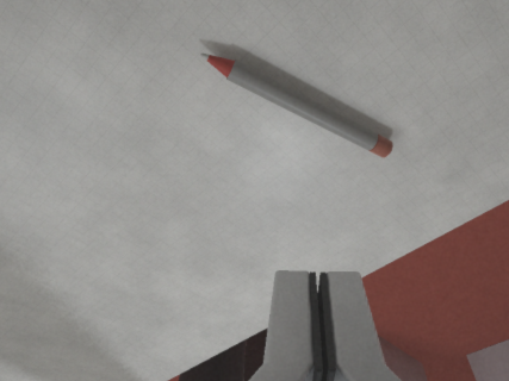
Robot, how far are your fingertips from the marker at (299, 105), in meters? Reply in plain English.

Measured at the fingertips, my distance to the marker at (299, 105) is 0.118 metres.

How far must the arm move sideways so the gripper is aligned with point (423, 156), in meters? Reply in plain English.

Seen from the wrist camera, point (423, 156) is offset from the fingertips by 0.077 metres to the right.

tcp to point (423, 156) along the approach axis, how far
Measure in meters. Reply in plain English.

Along the gripper's pointing direction, point (423, 156) lies ahead of the fingertips by 0.131 metres.

